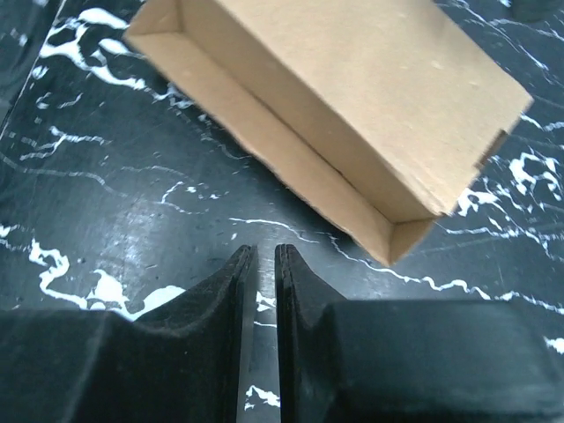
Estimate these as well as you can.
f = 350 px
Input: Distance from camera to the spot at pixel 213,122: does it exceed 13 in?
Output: no
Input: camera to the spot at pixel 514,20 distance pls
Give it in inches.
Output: 10.5 in
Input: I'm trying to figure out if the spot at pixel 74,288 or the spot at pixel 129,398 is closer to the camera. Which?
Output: the spot at pixel 129,398
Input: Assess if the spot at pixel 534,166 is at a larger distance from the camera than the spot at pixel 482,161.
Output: yes
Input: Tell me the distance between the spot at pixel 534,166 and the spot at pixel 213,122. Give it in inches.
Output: 9.0 in
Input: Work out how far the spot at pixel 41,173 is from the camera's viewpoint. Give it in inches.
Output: 7.3 in
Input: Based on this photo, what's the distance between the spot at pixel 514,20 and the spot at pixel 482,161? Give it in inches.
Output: 6.7 in
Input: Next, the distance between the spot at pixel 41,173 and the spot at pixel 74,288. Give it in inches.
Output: 2.5 in
